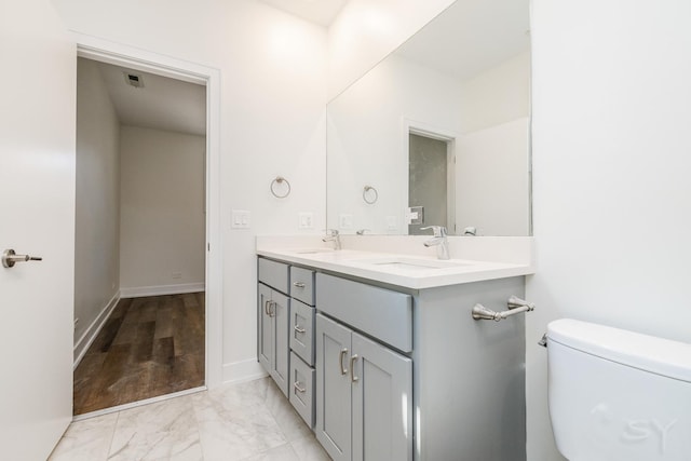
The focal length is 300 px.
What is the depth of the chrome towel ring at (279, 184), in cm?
203.7
